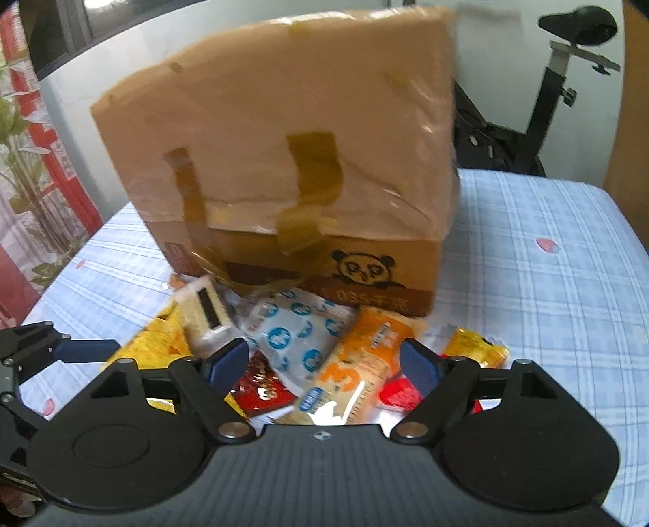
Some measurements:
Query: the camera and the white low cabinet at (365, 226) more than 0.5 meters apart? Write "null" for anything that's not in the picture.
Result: null
